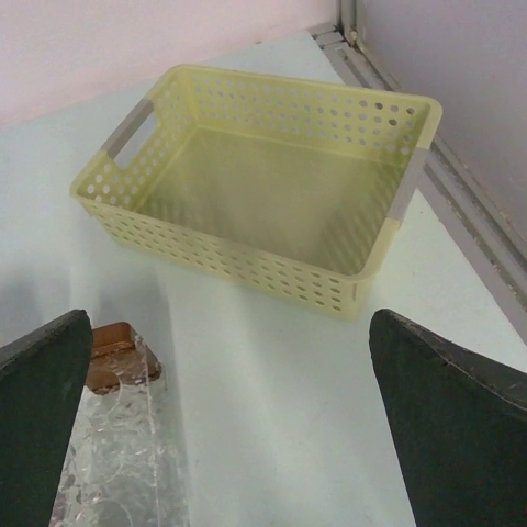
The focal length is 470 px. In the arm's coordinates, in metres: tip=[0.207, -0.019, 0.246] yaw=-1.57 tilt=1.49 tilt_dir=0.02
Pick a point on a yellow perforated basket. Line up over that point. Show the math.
Yellow perforated basket: at (233, 247)
Spot straight below the gripper: (302, 471)
Gap right in the image ~ -0.034 m
Gap up in the image ~ 0.152 m
Image right, in the arm's axes = (cos(yaw), sin(yaw)) = (cos(-1.57), sin(-1.57)) = (0.001, -1.000)
Image up, in the arm's axes = (-sin(yaw), cos(yaw)) = (1.000, 0.001)
Move = gap right * image right + gap up * image up = -0.034 * (0.001, -1.000) + 0.152 * (1.000, 0.001) = (0.152, 0.034) m
New position = tip + move = (0.207, -0.019) + (0.152, 0.034) = (0.359, 0.015) m
Length of the move = sqrt(0.152**2 + 0.034**2) = 0.156 m
Lined up before the move (within 0.02 m)? 0.156 >= 0.02, so no
